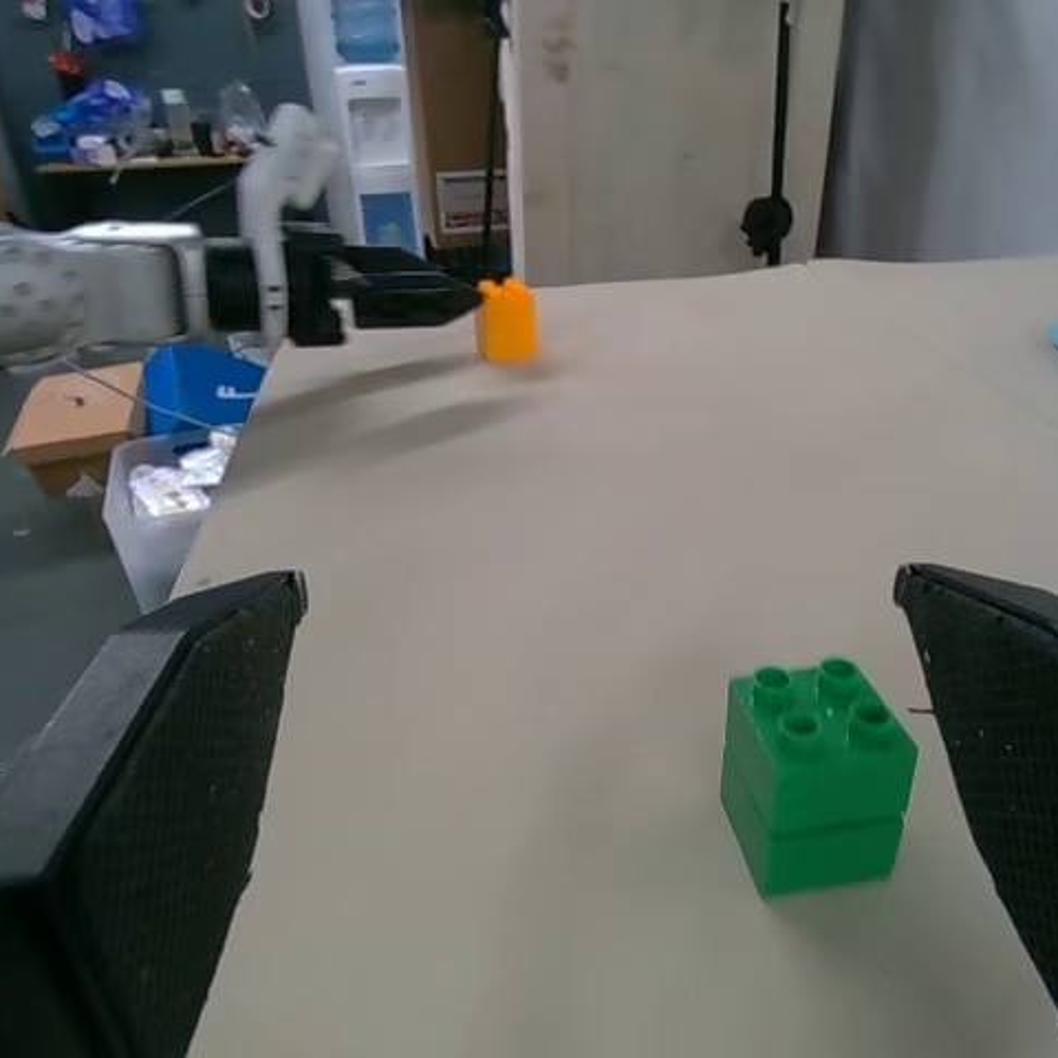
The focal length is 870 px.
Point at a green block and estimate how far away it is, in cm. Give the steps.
Location: (821, 750)
Edges: (725, 759), (906, 732)
Apparent span = sqrt((906 - 725)**2 + (759 - 732)**2) = 183 px
Physical span ~ 4.2 cm
Distance from the camera = focal length * physical span / apparent span = 870 * 4.2 / 183 = 20.0 cm
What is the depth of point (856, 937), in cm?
18.4
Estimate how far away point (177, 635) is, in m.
0.075
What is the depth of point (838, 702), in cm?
19.3
